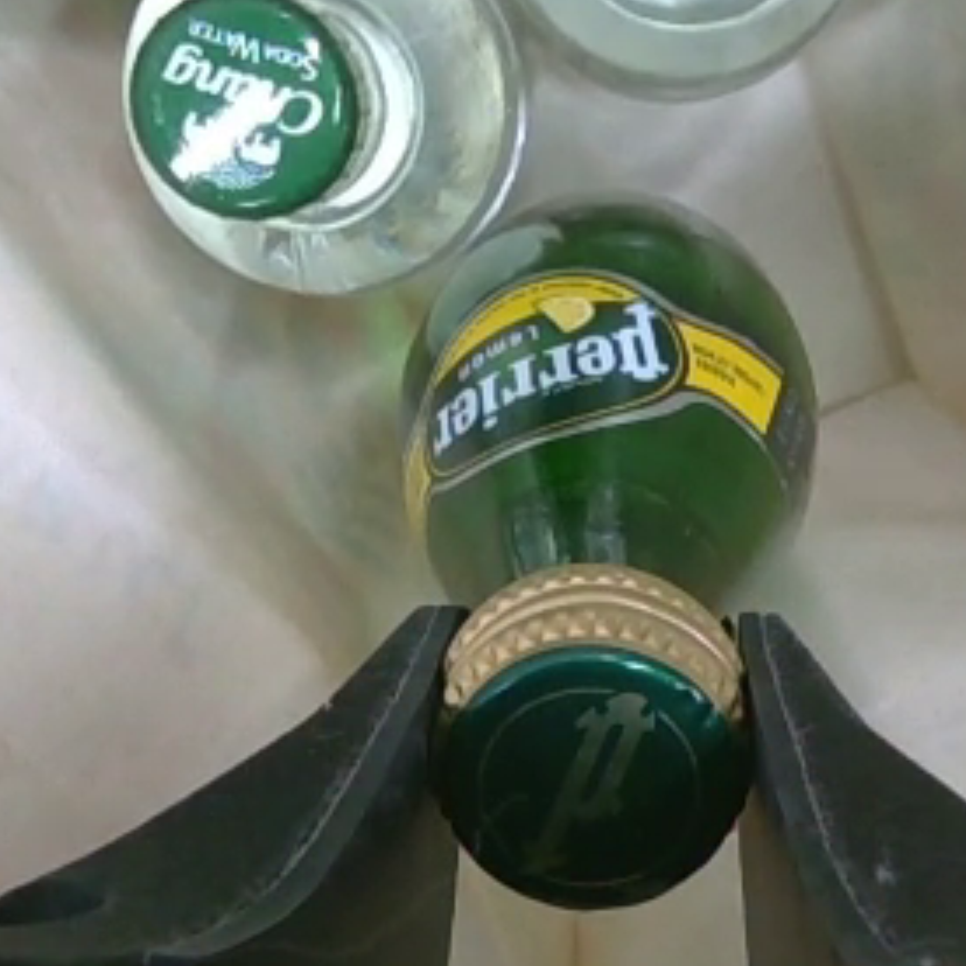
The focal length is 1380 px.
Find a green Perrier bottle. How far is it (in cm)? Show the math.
Position in the image: (610, 400)
Edge pixels: (428, 553), (761, 553)
Span in the image = 761 - 428 = 333 px
Real span ≈ 4.1 cm
Depth = focal length * real span / span in the image = 1380 * 4.1 / 333 = 17.0 cm
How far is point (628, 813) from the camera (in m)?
0.090
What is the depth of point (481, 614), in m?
0.121
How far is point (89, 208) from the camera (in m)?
0.225
